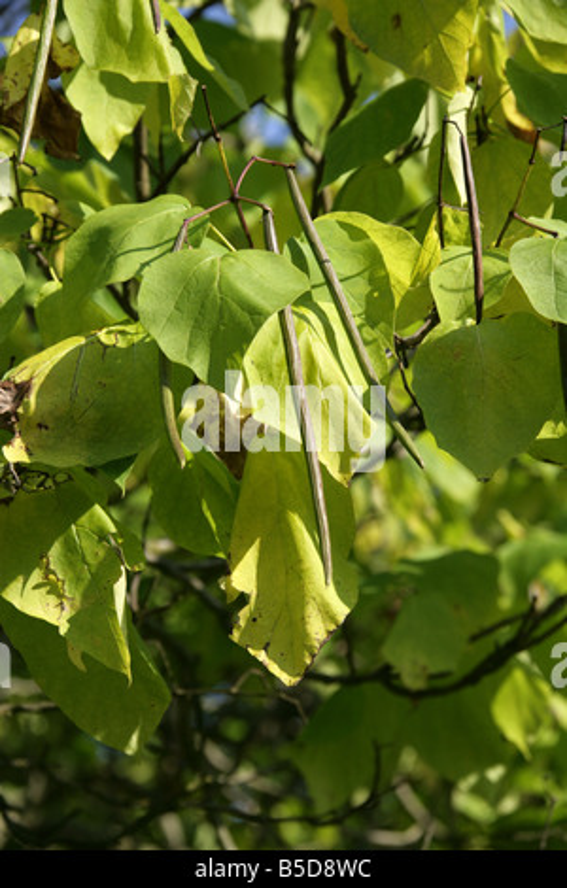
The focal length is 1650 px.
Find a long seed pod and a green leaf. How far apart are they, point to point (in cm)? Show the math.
Long seed pod: at (305, 414), depth ≈ 122.5 cm
Green leaf: at (288, 563), depth ≈ 131.1 cm
Gap in the image plane ≈ 11.8 cm
Depth gap = 131.1 - 122.5 = 8.6 cm
Distance = √(gap in the image plane² + depth gap²) = √(11.8² + 8.6²) = 14.6 cm
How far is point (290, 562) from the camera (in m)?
1.311
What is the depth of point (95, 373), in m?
1.297
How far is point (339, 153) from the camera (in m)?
1.705
